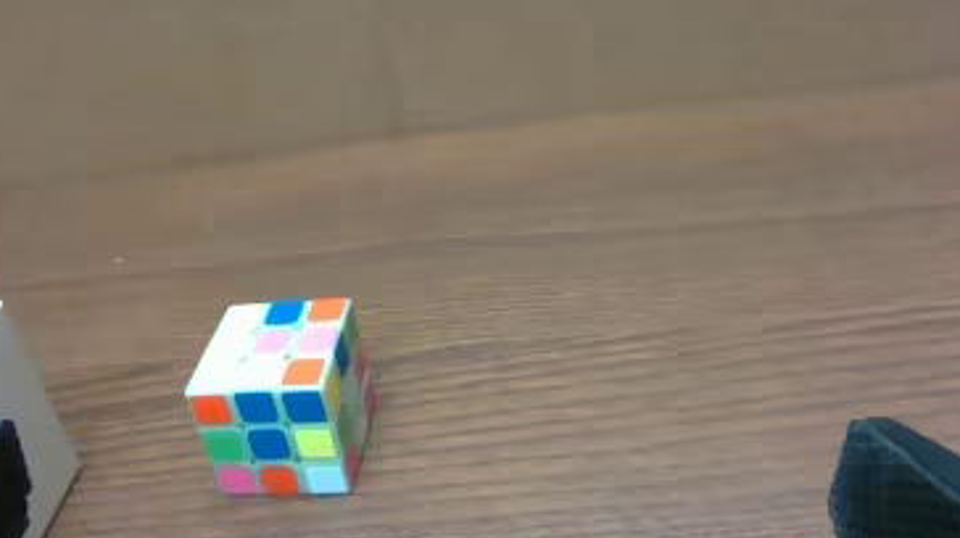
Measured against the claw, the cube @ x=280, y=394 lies left.
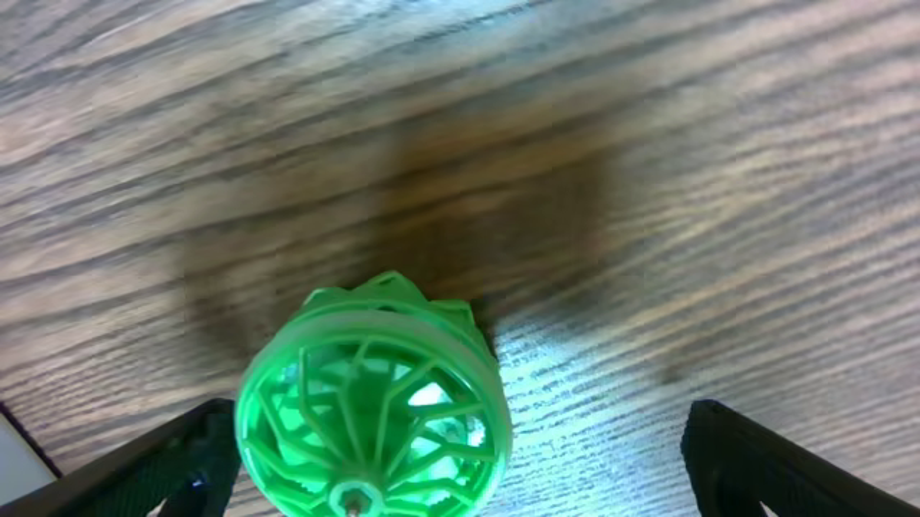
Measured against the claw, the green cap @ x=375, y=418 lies left.
